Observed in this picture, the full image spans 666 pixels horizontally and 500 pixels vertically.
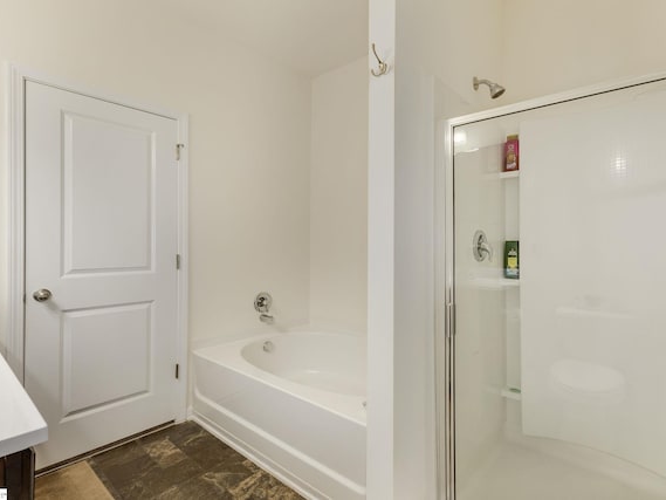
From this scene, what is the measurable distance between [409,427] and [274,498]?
75cm

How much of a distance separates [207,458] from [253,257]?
52.3 inches

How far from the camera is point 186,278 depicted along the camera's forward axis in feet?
7.76

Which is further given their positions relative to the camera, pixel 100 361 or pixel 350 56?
pixel 350 56

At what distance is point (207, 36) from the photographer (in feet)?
8.01

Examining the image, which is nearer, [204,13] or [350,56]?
[204,13]

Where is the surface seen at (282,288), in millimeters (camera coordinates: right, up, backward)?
(-405, -316, -2925)

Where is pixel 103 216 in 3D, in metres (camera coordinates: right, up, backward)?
(-1.27, 0.19, -2.03)

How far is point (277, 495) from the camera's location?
1651 millimetres

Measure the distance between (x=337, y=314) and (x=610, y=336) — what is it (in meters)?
1.88

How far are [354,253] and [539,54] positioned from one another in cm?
176

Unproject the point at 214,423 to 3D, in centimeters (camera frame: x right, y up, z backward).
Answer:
(-72, -106, -220)

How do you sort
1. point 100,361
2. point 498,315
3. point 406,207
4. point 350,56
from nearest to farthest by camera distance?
point 406,207, point 498,315, point 100,361, point 350,56

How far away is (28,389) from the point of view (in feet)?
5.89

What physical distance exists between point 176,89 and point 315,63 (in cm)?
112

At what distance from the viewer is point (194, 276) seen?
2413mm

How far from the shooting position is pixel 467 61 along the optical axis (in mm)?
1772

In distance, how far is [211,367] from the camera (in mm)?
2222

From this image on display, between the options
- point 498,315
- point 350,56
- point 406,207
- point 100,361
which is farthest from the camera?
point 350,56

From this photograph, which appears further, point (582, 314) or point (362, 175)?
point (362, 175)

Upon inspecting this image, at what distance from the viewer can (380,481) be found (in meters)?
1.34

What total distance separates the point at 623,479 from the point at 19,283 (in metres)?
2.82

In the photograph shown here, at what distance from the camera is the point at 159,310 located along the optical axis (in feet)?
7.42
